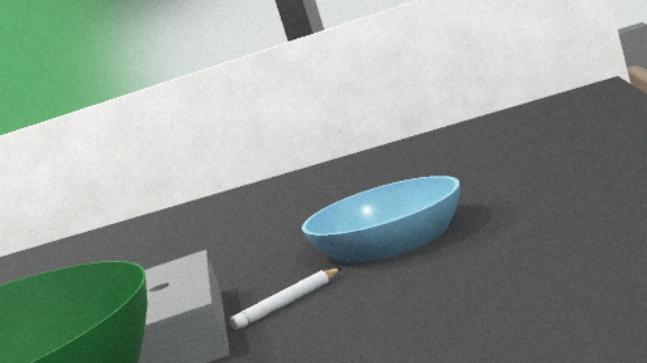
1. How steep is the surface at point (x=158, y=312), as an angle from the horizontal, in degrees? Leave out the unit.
1
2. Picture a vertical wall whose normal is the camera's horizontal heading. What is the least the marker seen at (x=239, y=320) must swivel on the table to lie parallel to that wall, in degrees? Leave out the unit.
37
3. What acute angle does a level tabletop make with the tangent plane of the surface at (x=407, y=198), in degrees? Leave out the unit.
61
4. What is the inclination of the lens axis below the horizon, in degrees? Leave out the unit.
11
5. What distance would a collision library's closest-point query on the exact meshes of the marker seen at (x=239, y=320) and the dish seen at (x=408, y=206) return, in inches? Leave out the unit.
0.6
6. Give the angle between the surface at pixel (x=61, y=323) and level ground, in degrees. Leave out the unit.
60
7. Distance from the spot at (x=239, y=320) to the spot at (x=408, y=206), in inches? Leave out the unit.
9.1
